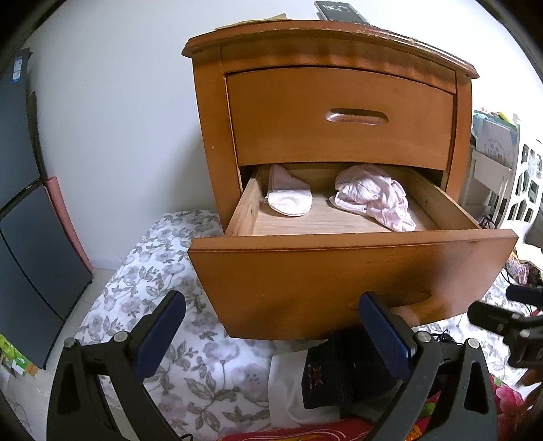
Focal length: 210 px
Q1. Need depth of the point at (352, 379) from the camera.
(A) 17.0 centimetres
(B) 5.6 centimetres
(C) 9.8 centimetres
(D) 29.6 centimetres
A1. (A)

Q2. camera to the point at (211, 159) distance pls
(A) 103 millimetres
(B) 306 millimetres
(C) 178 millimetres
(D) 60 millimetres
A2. (B)

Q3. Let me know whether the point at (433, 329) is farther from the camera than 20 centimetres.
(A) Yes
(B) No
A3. (A)

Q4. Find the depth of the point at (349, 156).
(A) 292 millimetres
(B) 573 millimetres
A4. (A)

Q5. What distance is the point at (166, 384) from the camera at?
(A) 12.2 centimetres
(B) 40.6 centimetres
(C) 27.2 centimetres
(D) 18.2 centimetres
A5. (C)

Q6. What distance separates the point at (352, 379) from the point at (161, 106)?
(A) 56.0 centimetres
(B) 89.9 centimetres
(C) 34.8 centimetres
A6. (B)

